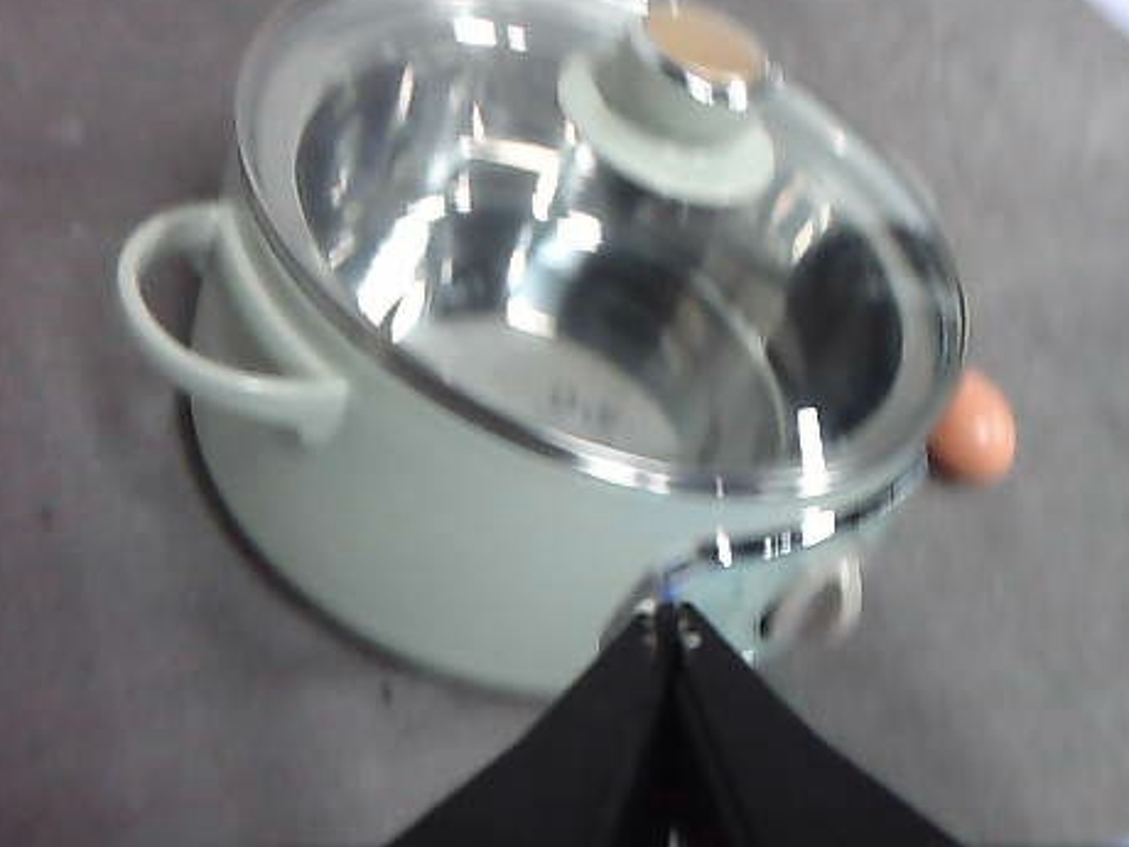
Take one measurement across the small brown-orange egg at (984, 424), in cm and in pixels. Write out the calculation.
Real size ≈ 4.9 cm
Endpoints: (955, 479), (1001, 392)
Size in the image = √((1001 − 955)² + (479 − 392)²) = 98 px
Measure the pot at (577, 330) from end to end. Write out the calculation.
Real size ≈ 20.8 cm
Endpoints: (237, 132), (874, 535)
Size in the image = √((874 − 237)² + (535 − 132)²) = 754 px
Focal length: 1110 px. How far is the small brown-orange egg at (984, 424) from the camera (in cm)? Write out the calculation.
Distance = focal length × real size ÷ size in the image = 1110 × 4.9 ÷ 98 = 55.5 cm
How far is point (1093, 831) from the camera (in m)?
0.436
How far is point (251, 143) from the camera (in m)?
0.297
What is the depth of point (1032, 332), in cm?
64.5
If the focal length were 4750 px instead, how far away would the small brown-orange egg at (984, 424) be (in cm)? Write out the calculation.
Distance = focal length × real size ÷ size in the image = 4750 × 4.9 ÷ 98 = 237.5 cm
